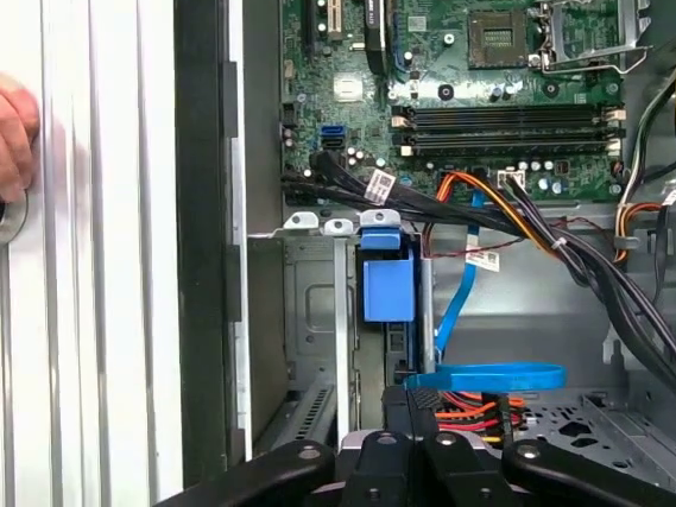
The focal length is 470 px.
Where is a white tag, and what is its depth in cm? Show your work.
Location: (381, 181)
Edges: (371, 202), (386, 173)
Size in the image = sqrt((386 - 371)^2 + (202 - 173)^2) = 33 px
Actual size: about 2.0 cm
Distance from the camera = focal length * actual size / size in the image = 470 * 2.0 / 33 = 28.5 cm
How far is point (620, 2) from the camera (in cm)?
32.7
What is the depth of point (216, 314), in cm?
18.9
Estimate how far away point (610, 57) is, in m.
0.331
